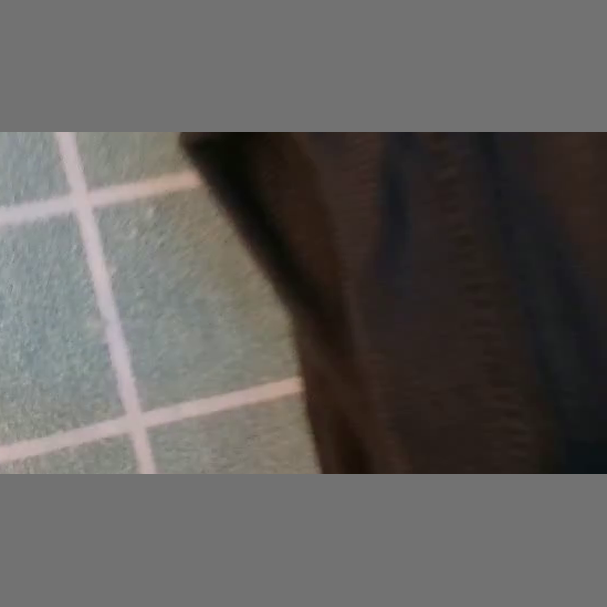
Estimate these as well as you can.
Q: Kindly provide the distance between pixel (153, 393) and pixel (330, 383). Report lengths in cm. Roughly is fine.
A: 3
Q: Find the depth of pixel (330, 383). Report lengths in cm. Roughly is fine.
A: 17
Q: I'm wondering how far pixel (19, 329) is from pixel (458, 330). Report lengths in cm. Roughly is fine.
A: 7
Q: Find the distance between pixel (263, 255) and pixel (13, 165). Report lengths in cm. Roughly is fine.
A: 4
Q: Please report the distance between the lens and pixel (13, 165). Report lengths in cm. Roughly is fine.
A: 17
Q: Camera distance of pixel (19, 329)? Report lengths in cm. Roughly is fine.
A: 17
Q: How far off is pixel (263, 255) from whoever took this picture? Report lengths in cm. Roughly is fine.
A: 17
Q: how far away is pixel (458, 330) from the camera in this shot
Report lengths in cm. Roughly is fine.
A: 16
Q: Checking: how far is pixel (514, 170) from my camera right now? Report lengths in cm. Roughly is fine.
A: 17
